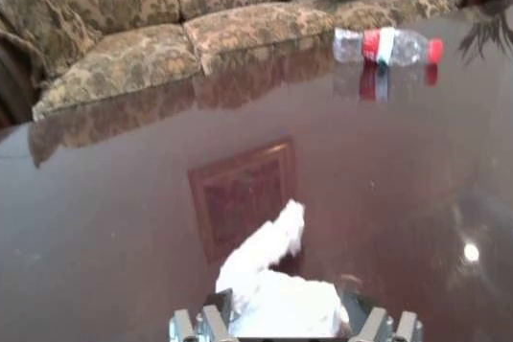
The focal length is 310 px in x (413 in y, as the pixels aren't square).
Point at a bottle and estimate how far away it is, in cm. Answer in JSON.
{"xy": [389, 46], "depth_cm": 59.4}
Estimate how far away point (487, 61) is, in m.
0.603
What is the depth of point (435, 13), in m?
1.241
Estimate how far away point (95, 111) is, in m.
0.643
